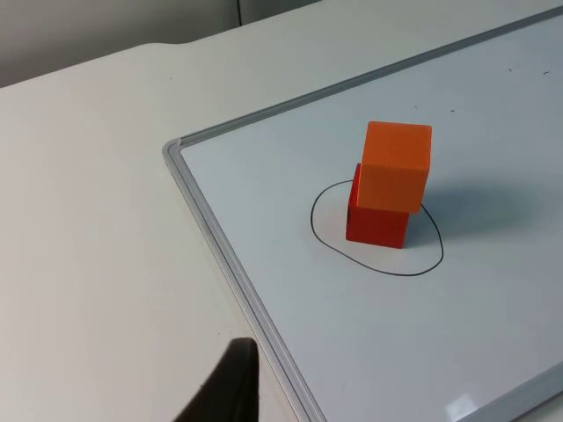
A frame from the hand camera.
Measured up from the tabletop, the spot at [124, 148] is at 0.0 in.
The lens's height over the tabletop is 14.9 in.
